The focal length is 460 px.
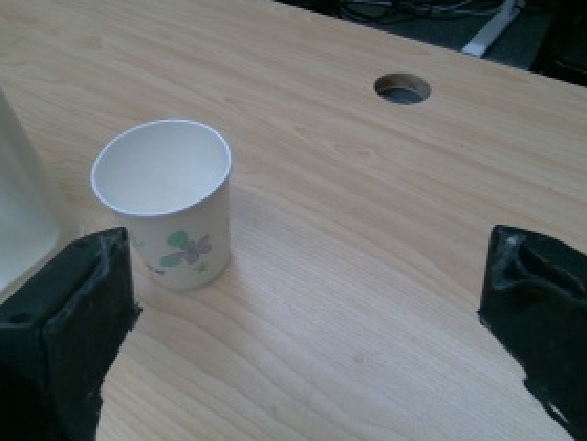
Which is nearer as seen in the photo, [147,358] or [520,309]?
[520,309]

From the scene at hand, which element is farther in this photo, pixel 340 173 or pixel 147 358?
pixel 340 173

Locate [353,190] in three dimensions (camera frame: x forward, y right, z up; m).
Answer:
(0.331, 0.042, 0.022)

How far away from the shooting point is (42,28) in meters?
0.501

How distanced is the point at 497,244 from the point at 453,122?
31.4 centimetres

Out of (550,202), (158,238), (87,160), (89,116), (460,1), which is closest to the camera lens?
(158,238)

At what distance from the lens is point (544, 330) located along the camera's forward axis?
0.080 metres

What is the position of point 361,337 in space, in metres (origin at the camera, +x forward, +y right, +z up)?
(0.257, 0.037, -0.065)

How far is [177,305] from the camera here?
26.8 cm

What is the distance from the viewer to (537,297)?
81 millimetres

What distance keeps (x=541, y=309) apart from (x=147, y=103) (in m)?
0.386

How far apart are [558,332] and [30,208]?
0.297 meters

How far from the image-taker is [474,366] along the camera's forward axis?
0.246 m

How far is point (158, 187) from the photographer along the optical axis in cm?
26.2

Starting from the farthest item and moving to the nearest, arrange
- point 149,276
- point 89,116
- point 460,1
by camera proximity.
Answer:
point 460,1, point 89,116, point 149,276

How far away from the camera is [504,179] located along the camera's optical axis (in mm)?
337

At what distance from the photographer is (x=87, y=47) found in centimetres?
47.2

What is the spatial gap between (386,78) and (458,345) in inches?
10.46

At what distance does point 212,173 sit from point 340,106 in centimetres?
17.9

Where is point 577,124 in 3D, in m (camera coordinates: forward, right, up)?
(0.377, 0.228, 0.077)

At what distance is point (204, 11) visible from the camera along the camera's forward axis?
1.702 feet

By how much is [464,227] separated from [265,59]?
257 mm

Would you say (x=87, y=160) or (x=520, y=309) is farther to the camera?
(x=87, y=160)
